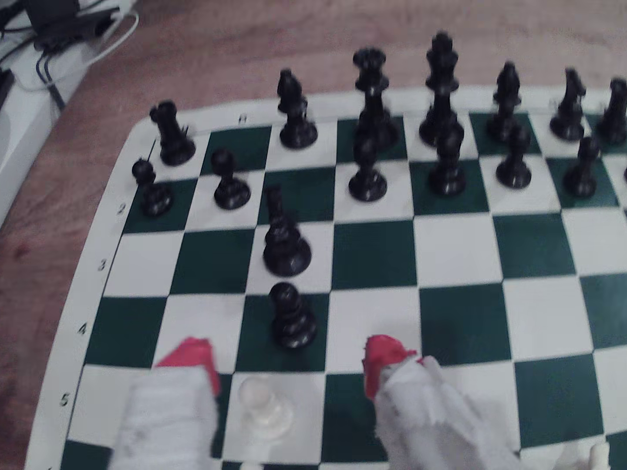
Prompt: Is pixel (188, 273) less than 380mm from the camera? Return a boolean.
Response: true

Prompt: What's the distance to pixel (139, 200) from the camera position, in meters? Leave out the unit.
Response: 0.272

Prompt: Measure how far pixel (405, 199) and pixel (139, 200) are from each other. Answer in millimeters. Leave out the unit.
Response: 137

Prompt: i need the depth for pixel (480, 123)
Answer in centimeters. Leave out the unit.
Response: 26.7

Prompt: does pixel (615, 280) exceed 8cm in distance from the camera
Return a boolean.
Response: true

